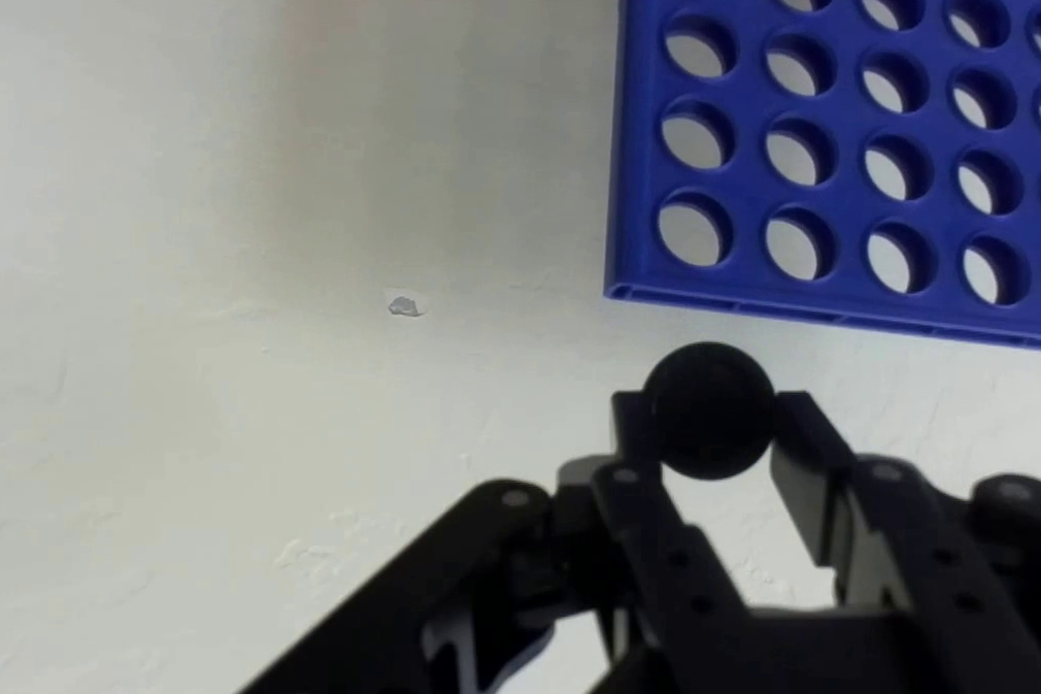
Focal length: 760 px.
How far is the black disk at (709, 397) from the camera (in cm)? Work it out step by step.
Physical size ~ 3.0 cm
Endpoints: (696, 344), (729, 477)
Size in pixels = sqrt((729 - 696)**2 + (477 - 344)**2) = 137 px
Depth = focal length * physical size / size in pixels = 760 * 3.0 / 137 = 16.6 cm
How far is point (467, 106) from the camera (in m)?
0.343
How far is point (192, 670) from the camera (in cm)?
27.6
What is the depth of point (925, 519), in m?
0.106
